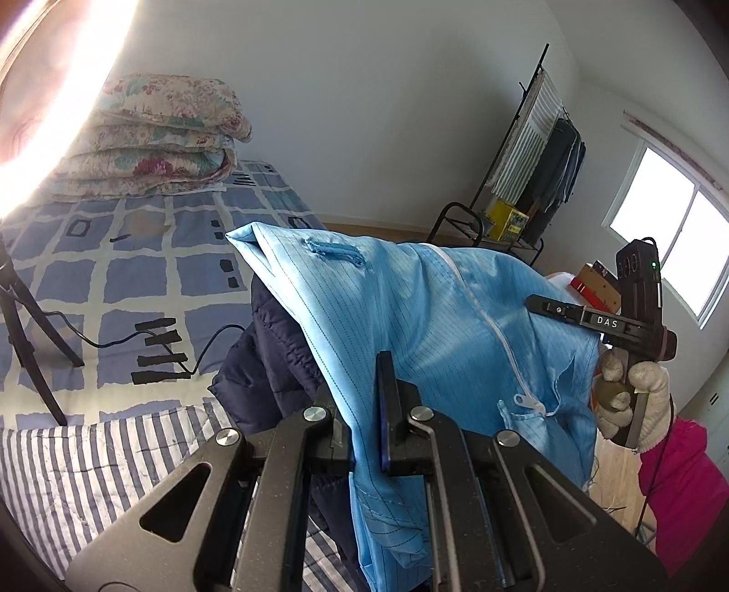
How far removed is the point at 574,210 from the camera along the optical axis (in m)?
2.269

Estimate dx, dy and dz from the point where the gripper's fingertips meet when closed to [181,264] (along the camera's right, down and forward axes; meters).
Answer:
(-0.320, -0.079, 0.282)

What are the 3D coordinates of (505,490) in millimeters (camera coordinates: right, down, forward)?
(33, 47, 48)

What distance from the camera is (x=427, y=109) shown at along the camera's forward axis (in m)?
1.305

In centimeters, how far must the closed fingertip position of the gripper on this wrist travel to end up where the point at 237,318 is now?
30.7

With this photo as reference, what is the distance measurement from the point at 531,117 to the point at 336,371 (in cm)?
189.8

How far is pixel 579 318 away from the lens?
0.734 ft

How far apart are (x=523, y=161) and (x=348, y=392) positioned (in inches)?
78.19

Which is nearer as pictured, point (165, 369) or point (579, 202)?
point (165, 369)

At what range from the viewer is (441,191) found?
1808 millimetres

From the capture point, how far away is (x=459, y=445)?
0.206 feet

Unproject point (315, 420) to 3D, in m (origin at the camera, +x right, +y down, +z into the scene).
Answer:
(-0.015, 0.038, 0.075)

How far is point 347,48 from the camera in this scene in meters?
0.880

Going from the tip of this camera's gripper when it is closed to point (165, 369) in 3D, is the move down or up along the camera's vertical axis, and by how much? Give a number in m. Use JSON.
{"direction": "down", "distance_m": 0.059}

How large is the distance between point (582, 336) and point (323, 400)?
0.873 feet

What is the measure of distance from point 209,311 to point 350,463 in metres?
0.374

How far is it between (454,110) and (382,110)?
524 millimetres

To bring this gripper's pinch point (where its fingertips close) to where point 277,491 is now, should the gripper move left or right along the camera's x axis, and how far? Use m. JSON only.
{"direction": "left", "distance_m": 0.019}

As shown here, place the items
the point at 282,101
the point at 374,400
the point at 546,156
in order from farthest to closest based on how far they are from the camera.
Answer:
the point at 546,156 → the point at 282,101 → the point at 374,400

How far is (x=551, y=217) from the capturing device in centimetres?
188.1

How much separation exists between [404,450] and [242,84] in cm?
119.9

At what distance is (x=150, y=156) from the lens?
18.40 inches

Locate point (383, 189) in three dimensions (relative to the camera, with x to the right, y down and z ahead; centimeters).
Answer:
(10.7, -59.1, 156.7)

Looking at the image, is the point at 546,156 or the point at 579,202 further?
the point at 579,202

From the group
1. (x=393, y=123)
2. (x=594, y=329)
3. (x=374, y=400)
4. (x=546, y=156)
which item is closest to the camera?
(x=374, y=400)

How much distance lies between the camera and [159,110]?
0.377m

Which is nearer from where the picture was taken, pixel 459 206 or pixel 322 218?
pixel 322 218
